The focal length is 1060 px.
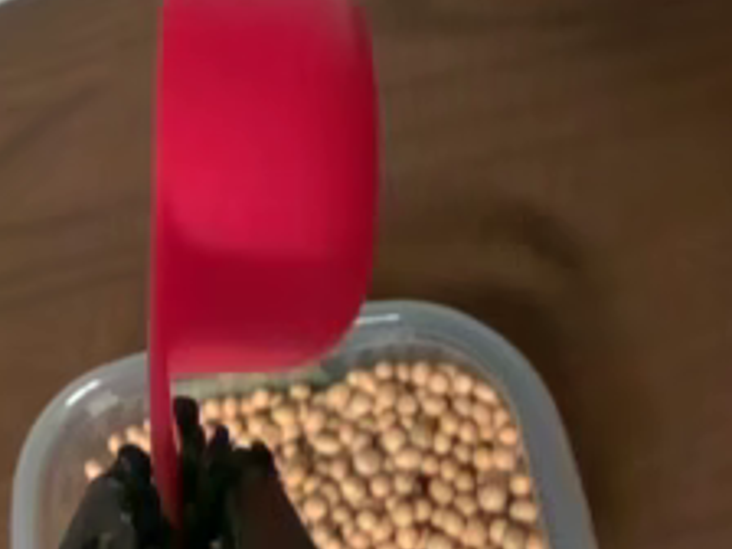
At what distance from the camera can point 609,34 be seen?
388 mm

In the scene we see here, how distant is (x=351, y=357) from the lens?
0.316m

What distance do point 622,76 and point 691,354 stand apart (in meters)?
0.098

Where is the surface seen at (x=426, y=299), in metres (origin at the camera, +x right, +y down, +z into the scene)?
(0.019, 0.008, 0.377)

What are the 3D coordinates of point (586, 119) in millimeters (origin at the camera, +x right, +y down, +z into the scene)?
(73, -54, 381)

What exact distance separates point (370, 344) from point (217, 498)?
0.739 ft

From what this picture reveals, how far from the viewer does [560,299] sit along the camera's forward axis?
365mm

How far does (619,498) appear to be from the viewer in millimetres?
343

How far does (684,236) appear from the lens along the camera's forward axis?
1.183 feet

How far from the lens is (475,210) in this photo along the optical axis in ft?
1.254

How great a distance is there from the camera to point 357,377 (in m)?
0.319

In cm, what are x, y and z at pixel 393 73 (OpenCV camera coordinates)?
(1.0, -7.6, 40.7)

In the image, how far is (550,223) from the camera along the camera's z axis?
0.374m

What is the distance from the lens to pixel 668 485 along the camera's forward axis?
1.117 ft

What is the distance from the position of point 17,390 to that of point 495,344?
208 mm

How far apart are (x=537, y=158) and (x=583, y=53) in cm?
4.2

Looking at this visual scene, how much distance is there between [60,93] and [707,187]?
0.854 feet
